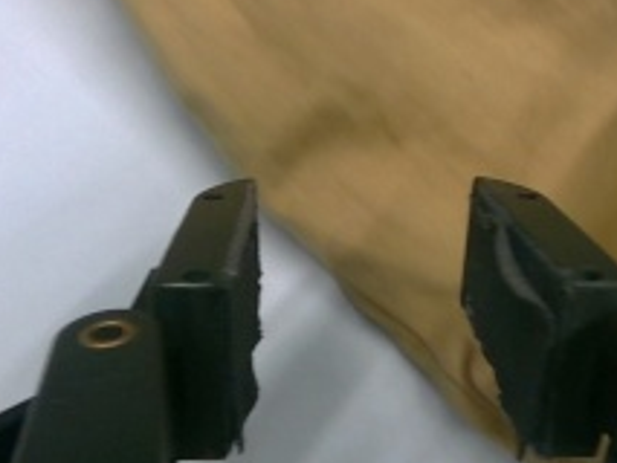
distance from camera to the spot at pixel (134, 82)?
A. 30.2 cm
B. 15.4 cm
B.
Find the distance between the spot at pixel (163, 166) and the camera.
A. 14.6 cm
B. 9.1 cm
A.
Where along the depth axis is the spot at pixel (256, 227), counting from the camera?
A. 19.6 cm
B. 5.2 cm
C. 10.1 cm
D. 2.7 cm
C.
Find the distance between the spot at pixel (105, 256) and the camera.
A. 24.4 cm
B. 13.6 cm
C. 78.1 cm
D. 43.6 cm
B.
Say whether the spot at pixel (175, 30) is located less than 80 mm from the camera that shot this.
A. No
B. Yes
A.
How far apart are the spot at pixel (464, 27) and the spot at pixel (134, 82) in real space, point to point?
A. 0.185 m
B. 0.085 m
B.
